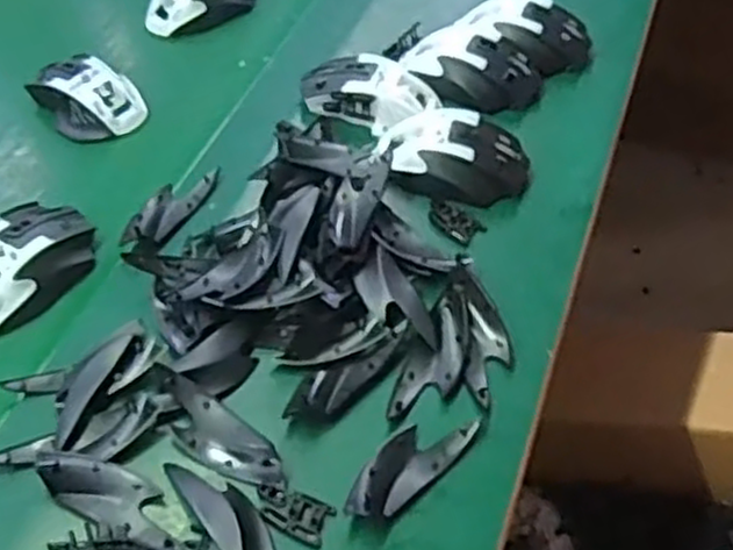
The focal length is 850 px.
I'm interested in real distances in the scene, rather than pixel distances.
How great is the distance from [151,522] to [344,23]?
516mm

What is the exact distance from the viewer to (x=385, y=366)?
545 mm

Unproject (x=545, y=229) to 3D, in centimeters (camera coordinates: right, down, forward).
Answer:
(12.8, -3.3, 63.0)

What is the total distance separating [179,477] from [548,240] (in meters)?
0.309

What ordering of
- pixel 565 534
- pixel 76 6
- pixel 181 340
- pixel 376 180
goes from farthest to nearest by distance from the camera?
pixel 76 6 > pixel 565 534 > pixel 376 180 > pixel 181 340

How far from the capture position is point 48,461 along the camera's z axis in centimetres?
46.5

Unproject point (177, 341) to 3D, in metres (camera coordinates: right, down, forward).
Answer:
(-0.120, 0.042, 0.534)

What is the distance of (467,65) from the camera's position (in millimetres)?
706

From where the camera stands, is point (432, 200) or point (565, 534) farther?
point (565, 534)

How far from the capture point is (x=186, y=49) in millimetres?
762

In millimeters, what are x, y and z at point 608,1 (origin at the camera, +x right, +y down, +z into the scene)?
(220, -251, 808)

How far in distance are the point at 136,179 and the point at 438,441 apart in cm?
31.8

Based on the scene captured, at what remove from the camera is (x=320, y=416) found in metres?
0.518

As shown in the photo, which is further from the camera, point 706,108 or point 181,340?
point 706,108

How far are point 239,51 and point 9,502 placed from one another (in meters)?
0.457

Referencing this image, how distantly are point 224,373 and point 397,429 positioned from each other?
0.372ft

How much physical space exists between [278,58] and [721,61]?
101.7cm

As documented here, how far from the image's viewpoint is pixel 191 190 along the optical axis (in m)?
0.634

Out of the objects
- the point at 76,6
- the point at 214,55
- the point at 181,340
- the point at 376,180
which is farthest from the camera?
the point at 76,6

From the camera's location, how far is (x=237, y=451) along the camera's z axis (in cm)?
48.7

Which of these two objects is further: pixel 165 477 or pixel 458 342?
pixel 458 342

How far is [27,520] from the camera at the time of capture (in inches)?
17.97

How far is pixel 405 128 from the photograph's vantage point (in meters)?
0.659
